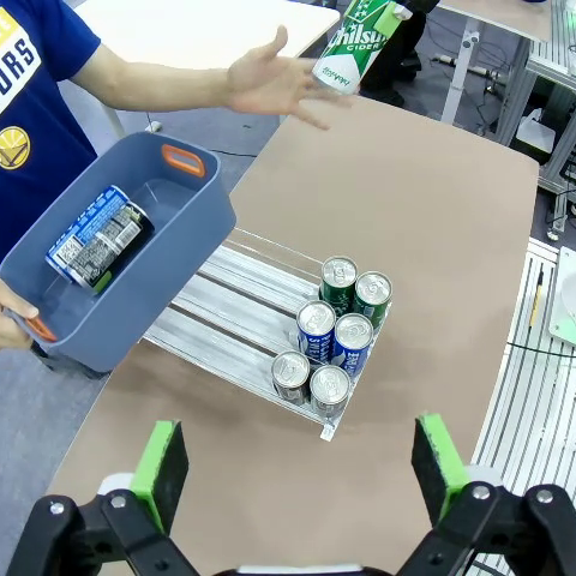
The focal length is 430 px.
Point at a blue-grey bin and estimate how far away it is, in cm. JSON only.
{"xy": [163, 173], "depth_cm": 58.4}
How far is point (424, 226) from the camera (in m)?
0.808
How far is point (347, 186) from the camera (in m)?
0.855
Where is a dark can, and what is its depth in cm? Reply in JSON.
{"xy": [372, 287], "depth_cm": 58.8}
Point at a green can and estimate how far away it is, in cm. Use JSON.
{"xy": [372, 21], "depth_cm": 38.2}
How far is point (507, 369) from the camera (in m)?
0.810
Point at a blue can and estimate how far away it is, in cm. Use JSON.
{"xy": [316, 318], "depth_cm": 57.1}
